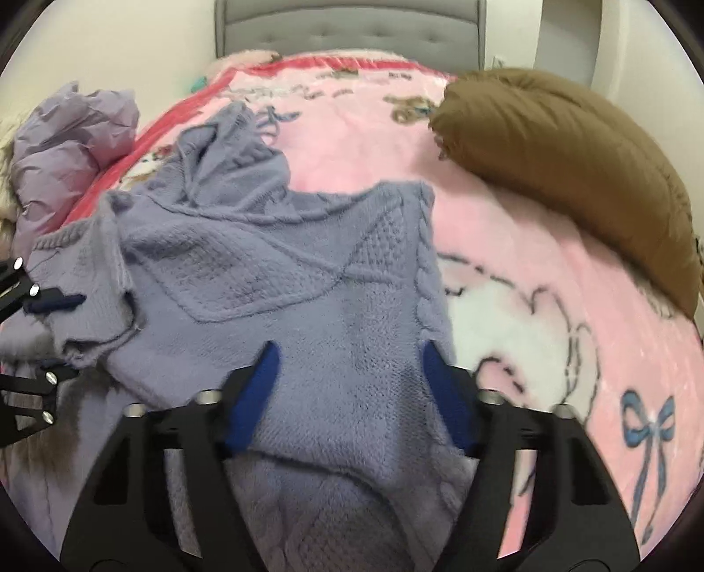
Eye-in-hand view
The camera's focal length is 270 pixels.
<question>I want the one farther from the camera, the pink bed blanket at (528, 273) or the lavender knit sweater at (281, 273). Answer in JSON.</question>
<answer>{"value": "pink bed blanket"}</answer>
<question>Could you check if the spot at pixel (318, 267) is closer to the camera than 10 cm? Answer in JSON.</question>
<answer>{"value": false}</answer>
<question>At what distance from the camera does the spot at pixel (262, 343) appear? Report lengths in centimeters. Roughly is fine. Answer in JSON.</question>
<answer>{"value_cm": 15}</answer>
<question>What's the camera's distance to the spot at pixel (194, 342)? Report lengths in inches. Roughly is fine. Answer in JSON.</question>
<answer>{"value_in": 6}</answer>
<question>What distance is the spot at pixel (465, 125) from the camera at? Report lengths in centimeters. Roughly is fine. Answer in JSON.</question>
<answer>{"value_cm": 23}</answer>
